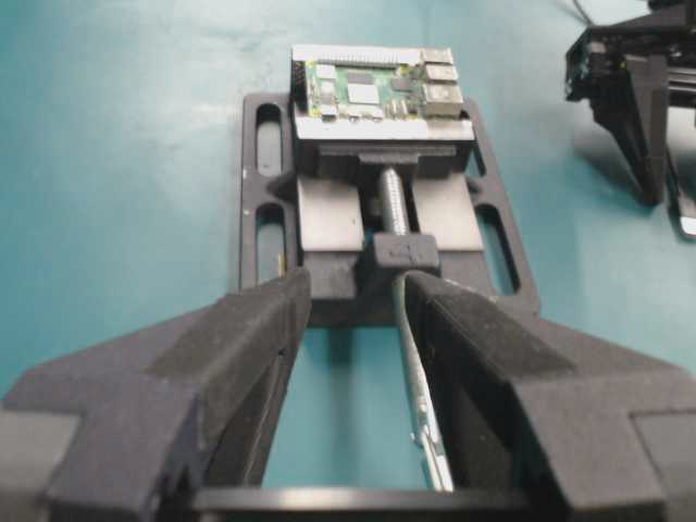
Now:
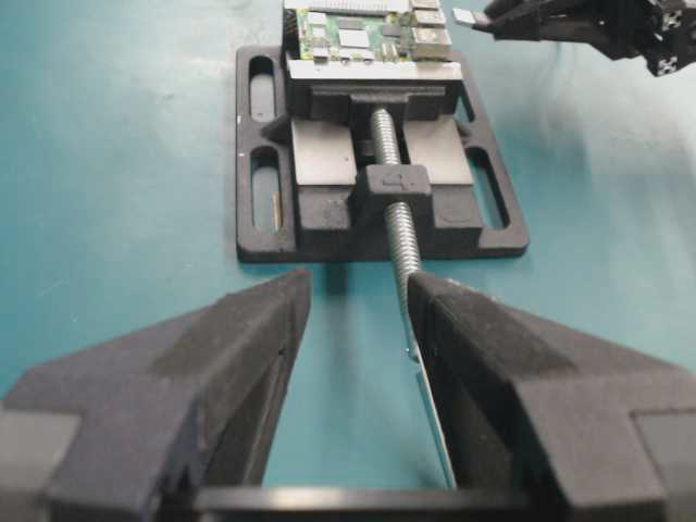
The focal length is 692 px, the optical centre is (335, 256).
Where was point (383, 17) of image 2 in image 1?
[393, 70]
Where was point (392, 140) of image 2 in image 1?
[400, 204]
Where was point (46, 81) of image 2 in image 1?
[49, 128]
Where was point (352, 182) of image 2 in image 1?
[359, 247]
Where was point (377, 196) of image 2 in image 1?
[385, 268]
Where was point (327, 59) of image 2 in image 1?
[336, 117]
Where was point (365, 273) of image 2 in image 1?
[371, 343]
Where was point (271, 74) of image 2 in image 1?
[278, 123]
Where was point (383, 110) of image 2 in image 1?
[391, 172]
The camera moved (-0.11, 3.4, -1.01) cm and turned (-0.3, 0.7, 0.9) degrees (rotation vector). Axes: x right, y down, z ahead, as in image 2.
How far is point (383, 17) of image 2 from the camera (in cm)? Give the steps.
Same point in image 1: (393, 70)
Lens distortion: small
Corrected for the turn = (393, 70) rotated by (0.3, -0.7, -0.9) degrees = (382, 65)
Parallax in y = 65 − 17 = 48 px
Pixels from centre = 65 − 256 = -191 px
Depth = (focal length × move down − pixels from centre × move ahead) / parallax = (692 × 3.4 − (-191) × (-1.01)) / 48 = (2352.8 − 192.91) / 48 = 2159.89 / 48 = 45.0 cm
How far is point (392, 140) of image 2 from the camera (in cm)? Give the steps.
Same point in image 1: (400, 204)
Lens distortion: small
Corrected for the turn = (400, 204) rotated by (0.3, -0.7, -0.9) degrees = (391, 199)
Parallax in y = 199 − 140 = 59 px
Pixels from centre = 199 − 256 = -57 px
Depth = (focal length × move down − pixels from centre × move ahead) / parallax = (692 × 3.4 − (-57) × (-1.01)) / 59 = (2352.8 − 57.57) / 59 = 2295.23 / 59 = 38.9 cm
